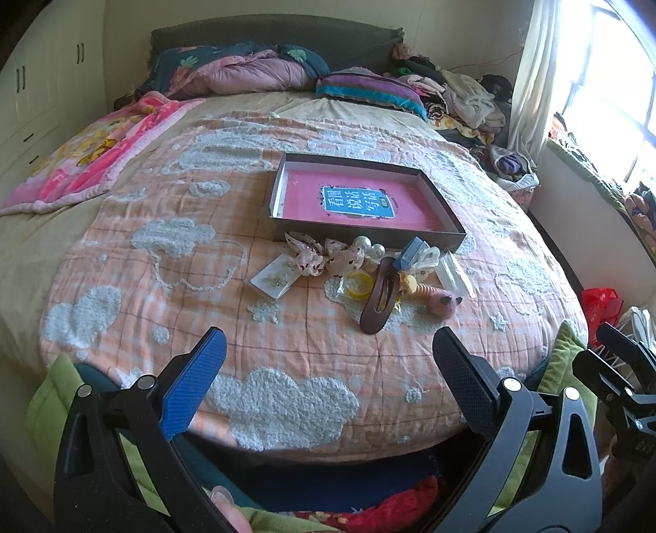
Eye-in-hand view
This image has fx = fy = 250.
**Question:** Which sits further from the lens, the spotted bow at (319, 257) or the point at (339, 60)?
a. the point at (339, 60) b. the spotted bow at (319, 257)
**Answer:** a

**Question:** Where along the depth axis is the brown oval hair clip at (379, 301), counting from the camera?
a. 279 millimeters b. 99 millimeters c. 166 millimeters
**Answer:** a

**Question:** Give me the depth of the shallow dark box at (434, 237).
a. 188 millimeters b. 354 millimeters
**Answer:** b

**Question:** For this image, determine the depth of the point at (153, 126).
a. 1389 millimeters b. 640 millimeters
**Answer:** b

**Question:** Determine the additional camera distance of the point at (327, 112) over the point at (212, 169).
a. 315 millimeters b. 223 millimeters c. 446 millimeters
**Answer:** c

**Question:** The point at (364, 425) and the point at (205, 112): which one is nearer to the camera?
a. the point at (364, 425) b. the point at (205, 112)
**Answer:** a

**Question:** What's the range from the camera to the point at (249, 100)?
a. 6510 millimeters b. 984 millimeters c. 1848 millimeters d. 3468 millimeters
**Answer:** b

